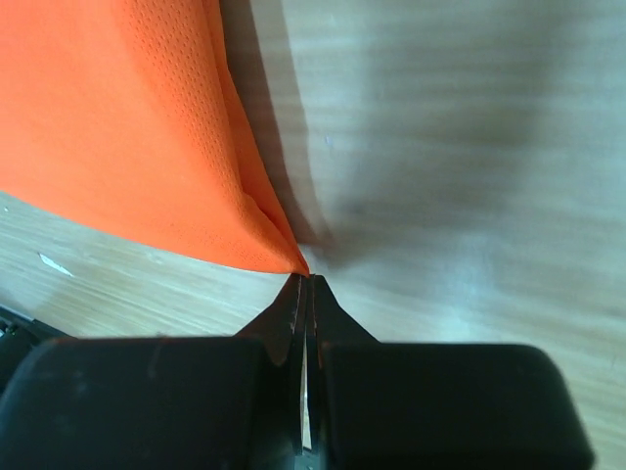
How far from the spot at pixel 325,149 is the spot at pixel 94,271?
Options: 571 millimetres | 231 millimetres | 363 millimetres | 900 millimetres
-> 231 millimetres
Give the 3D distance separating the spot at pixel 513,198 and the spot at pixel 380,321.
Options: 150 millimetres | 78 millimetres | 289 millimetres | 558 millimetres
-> 78 millimetres
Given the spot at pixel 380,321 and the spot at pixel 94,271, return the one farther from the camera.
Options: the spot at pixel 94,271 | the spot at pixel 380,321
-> the spot at pixel 94,271
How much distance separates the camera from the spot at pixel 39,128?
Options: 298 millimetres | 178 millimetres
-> 178 millimetres
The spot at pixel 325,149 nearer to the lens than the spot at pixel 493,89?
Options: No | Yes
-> No
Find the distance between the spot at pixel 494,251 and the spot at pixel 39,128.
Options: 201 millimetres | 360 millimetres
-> 201 millimetres
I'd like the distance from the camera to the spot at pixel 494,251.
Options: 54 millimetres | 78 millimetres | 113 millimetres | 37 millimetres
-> 113 millimetres
